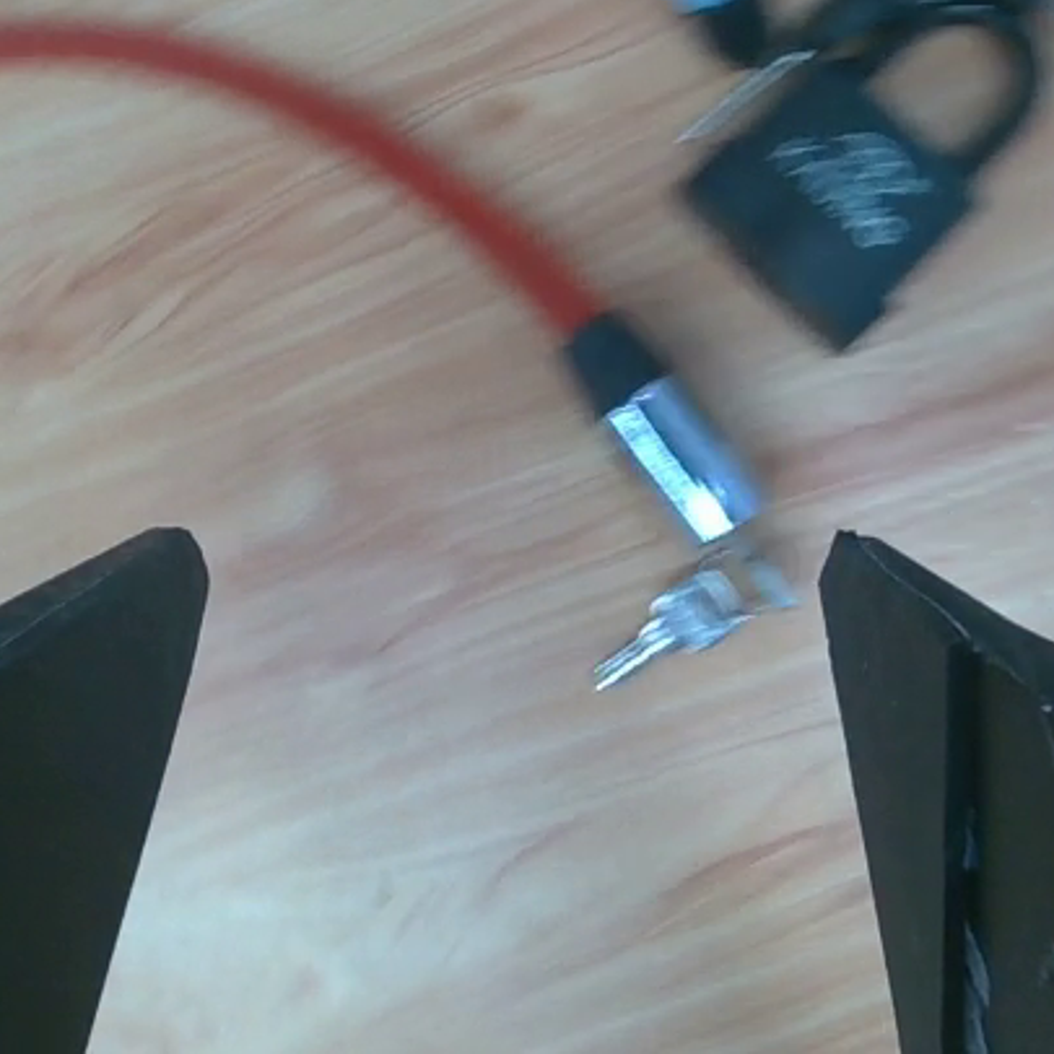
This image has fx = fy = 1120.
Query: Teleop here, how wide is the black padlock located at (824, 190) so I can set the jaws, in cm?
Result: 5.0
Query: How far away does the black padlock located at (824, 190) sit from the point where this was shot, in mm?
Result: 254
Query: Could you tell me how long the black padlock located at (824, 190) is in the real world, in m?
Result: 0.089
